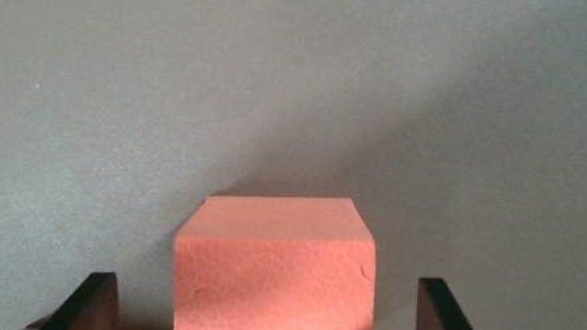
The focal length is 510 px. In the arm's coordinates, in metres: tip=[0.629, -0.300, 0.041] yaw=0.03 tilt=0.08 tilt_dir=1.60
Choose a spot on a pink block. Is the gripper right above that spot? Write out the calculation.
Pink block: pixel (274, 299)
Spot straight below the gripper: (268, 303)
Gap right in the picture ~ 0.002 m
Gap up in the picture ~ 0.006 m
Picture right, in the arm's axes = (cos(yaw), sin(yaw)) = (cos(0.03), sin(0.03)) = (1.000, 0.030)
Picture up, in the arm's axes = (-sin(yaw), cos(yaw)) = (-0.030, 1.000)
Move = gap right * picture right + gap up * picture up = 0.002 * (1.000, 0.030) + 0.006 * (-0.030, 1.000) = (0.002, 0.006) m
New position = tip + move = (0.629, -0.300) + (0.002, 0.006) = (0.631, -0.294) m
Distance to move = sqrt(0.002**2 + 0.006**2) = 0.006 m
Lined up (within 0.02 m)? 0.006 < 0.02, so yes
